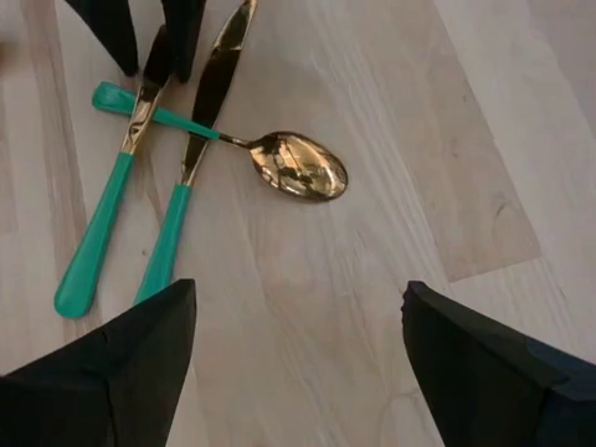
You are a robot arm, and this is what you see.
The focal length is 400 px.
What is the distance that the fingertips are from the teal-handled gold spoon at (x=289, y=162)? 0.126 m.
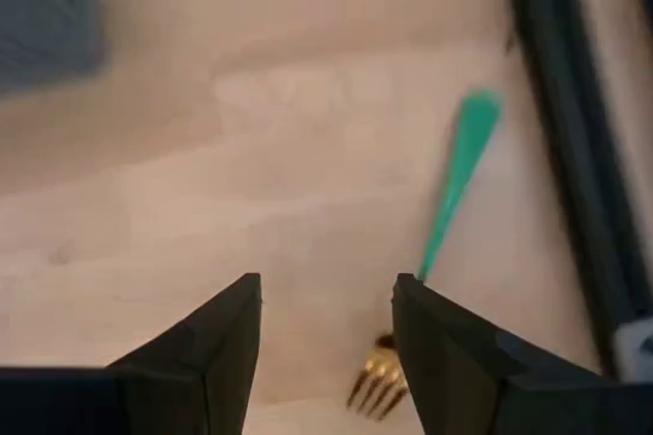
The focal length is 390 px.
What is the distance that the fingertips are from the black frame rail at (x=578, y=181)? 0.144 m.
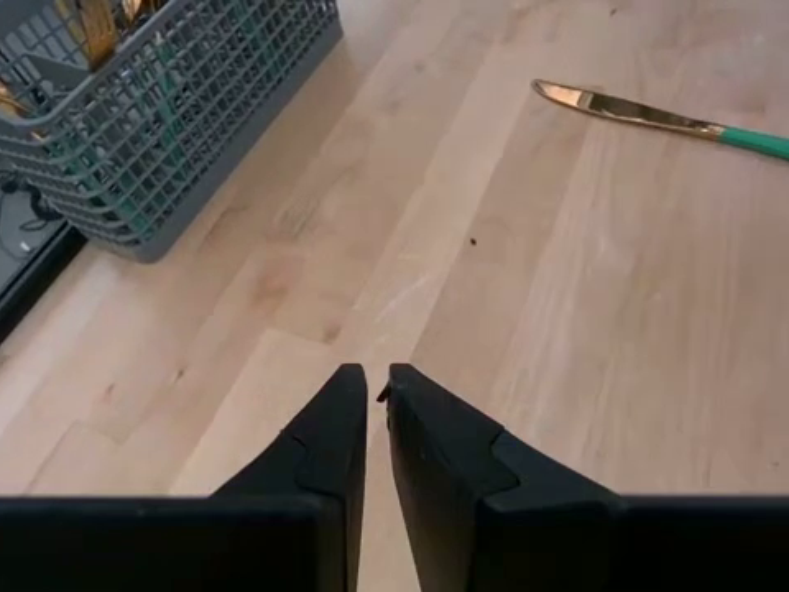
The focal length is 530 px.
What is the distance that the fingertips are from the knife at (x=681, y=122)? 0.329 m.
